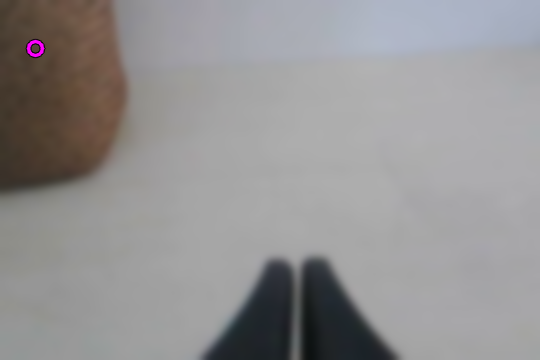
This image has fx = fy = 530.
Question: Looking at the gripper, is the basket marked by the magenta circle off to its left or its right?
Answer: Left

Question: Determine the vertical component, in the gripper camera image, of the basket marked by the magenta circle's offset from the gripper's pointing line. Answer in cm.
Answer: Up 0.5 centimetres

